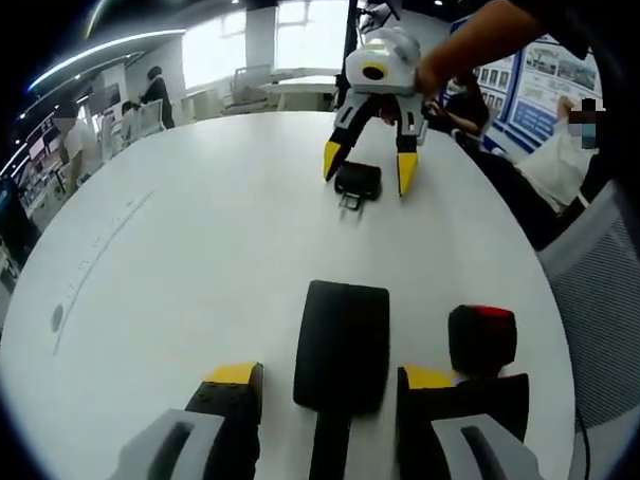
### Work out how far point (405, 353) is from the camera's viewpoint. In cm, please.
13.1

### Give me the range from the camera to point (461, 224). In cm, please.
23.8

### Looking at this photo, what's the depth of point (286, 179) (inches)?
11.3

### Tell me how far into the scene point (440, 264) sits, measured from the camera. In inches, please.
7.5

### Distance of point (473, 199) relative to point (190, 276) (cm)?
38.2

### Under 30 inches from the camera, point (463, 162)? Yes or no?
yes

